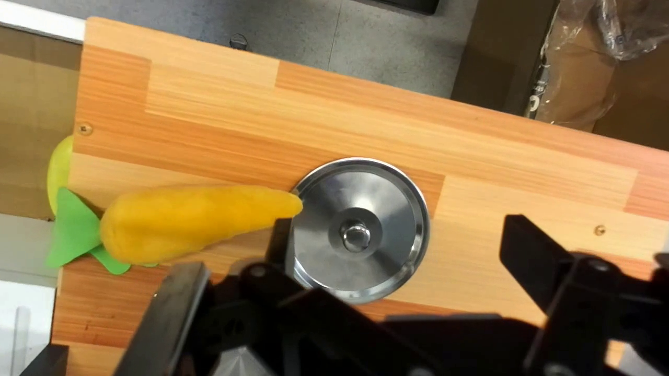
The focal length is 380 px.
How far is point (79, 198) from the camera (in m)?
0.228
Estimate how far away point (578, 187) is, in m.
0.268
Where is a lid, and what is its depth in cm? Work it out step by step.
Position in the image: (360, 261)
Opposite edges: (360, 157), (360, 303)
Size in pixels = 303 − 157 = 146 px
Real size ≈ 9.9 cm
Depth = focal length × real size ÷ size in pixels = 380 × 9.9 ÷ 146 = 25.8 cm
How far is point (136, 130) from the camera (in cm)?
22.6
